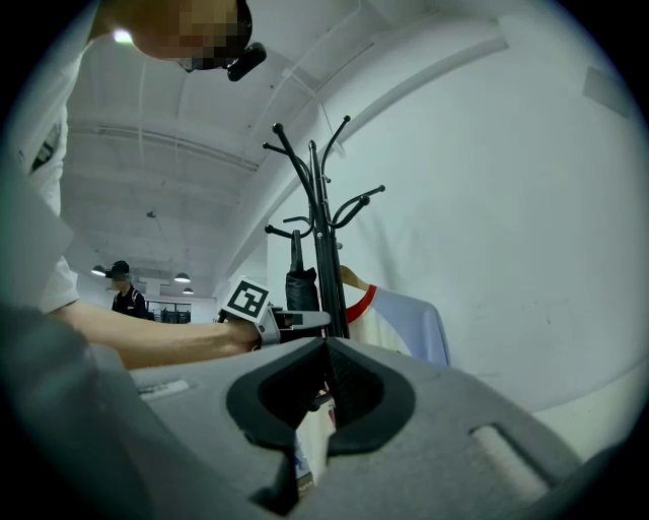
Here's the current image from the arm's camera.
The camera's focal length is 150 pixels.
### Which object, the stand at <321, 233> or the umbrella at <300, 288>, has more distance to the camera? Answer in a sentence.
Given the stand at <321, 233> and the umbrella at <300, 288>, the farther one from the lens is the stand.

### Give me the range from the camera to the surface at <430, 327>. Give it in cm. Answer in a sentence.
The range from the camera to the surface at <430, 327> is 28.1cm.

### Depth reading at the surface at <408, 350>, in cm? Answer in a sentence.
The z-distance from the camera to the surface at <408, 350> is 28.9cm.

